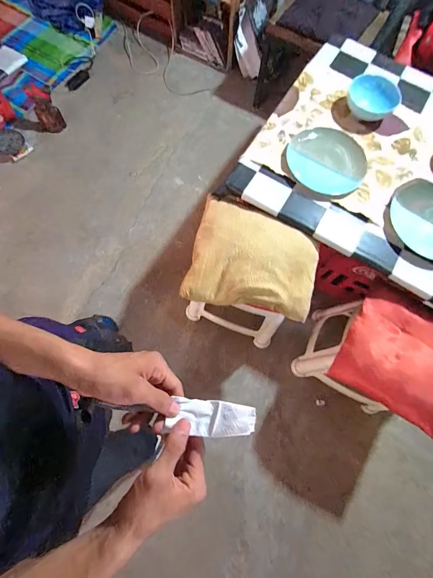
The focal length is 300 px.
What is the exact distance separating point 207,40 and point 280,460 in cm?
209.2

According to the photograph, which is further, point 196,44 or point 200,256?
point 196,44

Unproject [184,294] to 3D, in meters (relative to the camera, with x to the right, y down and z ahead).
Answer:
(-0.094, 0.017, 0.887)

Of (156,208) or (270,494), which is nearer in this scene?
(270,494)

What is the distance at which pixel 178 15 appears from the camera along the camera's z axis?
1732mm

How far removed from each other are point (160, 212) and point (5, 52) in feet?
3.042

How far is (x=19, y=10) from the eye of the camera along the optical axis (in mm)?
1726

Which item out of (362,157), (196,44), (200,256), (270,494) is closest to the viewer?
(200,256)

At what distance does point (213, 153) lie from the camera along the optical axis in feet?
5.262

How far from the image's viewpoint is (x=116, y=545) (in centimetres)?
27.9

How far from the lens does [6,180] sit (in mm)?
1477

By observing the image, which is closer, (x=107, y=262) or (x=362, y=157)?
(x=362, y=157)

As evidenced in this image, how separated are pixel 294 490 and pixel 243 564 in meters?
0.315

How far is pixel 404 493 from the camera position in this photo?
1170 millimetres

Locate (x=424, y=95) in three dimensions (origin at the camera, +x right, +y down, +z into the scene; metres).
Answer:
(0.742, -0.689, 1.070)

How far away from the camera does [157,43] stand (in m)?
1.755

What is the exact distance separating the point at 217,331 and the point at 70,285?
0.694m

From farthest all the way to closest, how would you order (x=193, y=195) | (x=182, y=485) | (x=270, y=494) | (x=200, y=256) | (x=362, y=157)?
1. (x=193, y=195)
2. (x=270, y=494)
3. (x=362, y=157)
4. (x=200, y=256)
5. (x=182, y=485)

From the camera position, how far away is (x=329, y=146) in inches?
37.41

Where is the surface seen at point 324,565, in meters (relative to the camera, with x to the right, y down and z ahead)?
(0.393, 1.003, 1.088)

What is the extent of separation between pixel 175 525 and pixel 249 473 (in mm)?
341

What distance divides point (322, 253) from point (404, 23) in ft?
3.798

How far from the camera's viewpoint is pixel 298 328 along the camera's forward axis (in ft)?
4.175
